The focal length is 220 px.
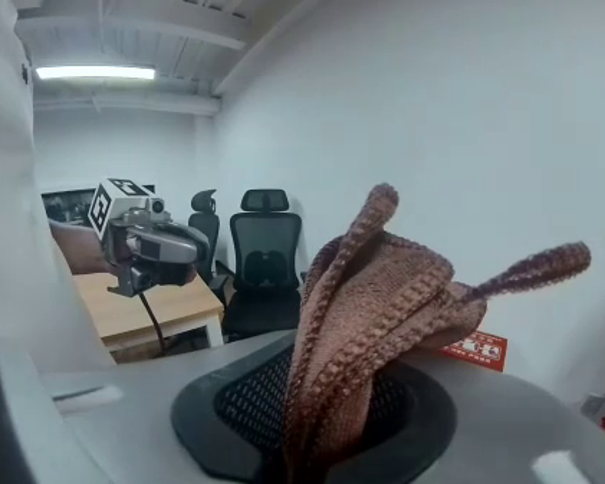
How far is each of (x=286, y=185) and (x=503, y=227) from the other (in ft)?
4.41

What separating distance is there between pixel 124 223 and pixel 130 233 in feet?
0.05

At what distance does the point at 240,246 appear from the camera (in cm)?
140.4

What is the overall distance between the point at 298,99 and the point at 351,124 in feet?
1.91

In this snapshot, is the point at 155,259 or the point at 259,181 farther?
the point at 259,181

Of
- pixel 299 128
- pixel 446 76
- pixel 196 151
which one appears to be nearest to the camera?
pixel 446 76

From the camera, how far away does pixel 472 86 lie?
0.59m

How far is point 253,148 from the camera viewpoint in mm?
1932

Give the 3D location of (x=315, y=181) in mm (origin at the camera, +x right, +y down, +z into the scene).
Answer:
(79, -384, 1343)

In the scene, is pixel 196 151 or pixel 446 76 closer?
pixel 446 76

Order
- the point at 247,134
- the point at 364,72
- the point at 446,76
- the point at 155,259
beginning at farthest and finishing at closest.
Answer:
the point at 247,134 > the point at 364,72 > the point at 446,76 > the point at 155,259

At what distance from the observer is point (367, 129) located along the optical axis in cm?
101.9

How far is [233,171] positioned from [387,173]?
6.003ft

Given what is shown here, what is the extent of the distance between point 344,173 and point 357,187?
0.12 metres

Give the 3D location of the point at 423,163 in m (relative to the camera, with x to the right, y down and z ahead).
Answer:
(0.524, -0.345, 0.826)

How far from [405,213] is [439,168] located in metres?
0.25

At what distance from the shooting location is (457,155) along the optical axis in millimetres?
708

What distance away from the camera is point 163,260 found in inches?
9.29

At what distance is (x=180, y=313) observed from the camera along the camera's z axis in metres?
0.61

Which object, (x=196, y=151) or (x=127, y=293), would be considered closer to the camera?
(x=127, y=293)

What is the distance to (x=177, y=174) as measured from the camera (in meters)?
2.81

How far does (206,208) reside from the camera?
4.424 feet

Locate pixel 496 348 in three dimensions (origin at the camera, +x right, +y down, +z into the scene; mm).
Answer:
(690, 398, 568)
